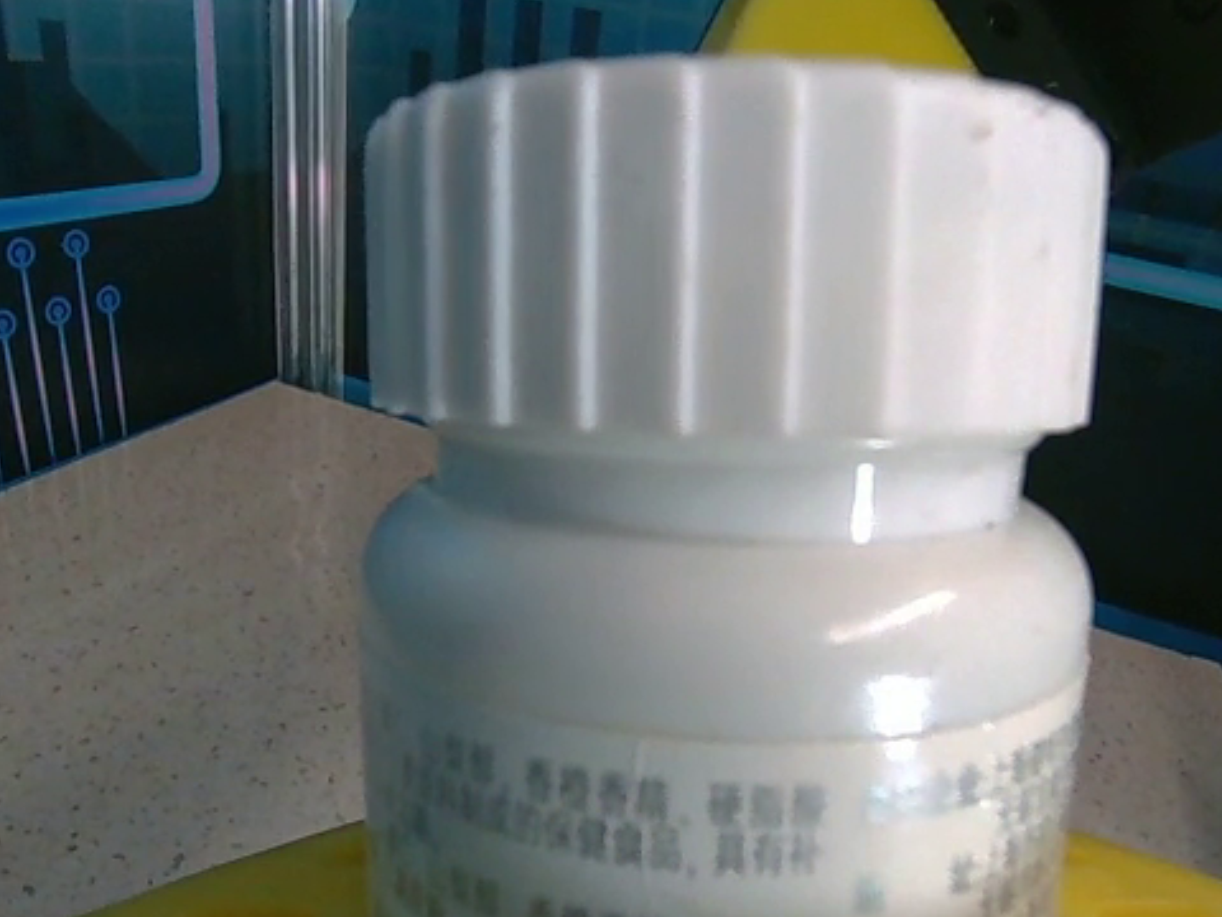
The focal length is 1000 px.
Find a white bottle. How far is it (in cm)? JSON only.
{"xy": [729, 617], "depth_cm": 4.7}
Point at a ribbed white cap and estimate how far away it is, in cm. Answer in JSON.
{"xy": [663, 248], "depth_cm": 4.3}
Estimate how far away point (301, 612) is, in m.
0.515
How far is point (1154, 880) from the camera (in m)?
0.070
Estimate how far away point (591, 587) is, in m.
0.048
